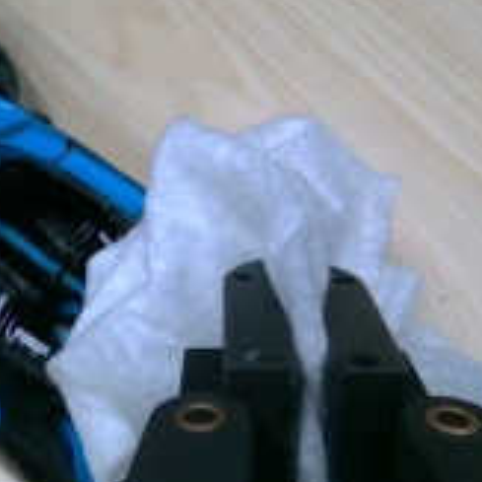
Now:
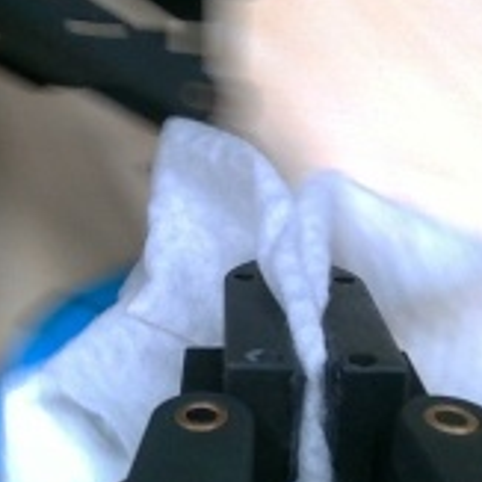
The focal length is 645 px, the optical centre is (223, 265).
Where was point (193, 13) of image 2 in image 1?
moved
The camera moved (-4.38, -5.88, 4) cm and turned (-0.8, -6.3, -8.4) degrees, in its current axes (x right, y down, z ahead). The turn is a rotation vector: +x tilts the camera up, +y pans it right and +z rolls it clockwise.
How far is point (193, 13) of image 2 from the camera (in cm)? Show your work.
Match in image 1: it moved, so can't triangulate
Estimated depth ≈ 12.3 cm
